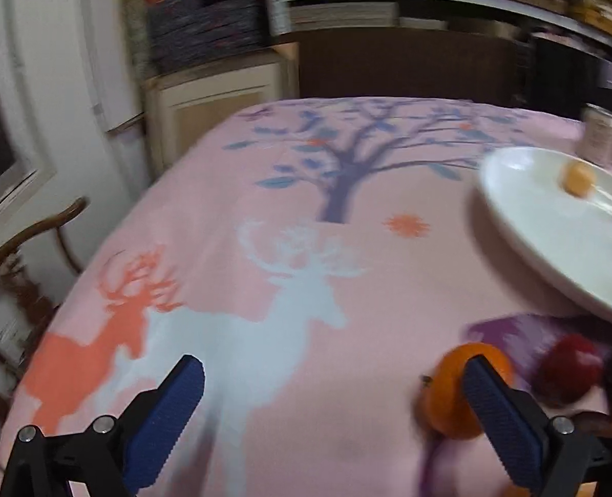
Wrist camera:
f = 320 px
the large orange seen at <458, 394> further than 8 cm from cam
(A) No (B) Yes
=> B
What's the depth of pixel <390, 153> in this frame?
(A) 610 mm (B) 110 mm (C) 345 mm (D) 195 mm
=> C
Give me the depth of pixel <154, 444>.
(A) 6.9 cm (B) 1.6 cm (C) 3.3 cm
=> A
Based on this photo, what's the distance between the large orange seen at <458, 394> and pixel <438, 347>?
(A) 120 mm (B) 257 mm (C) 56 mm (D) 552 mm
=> C
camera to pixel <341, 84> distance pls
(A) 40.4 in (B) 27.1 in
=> A
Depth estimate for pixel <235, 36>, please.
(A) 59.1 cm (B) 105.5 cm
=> B
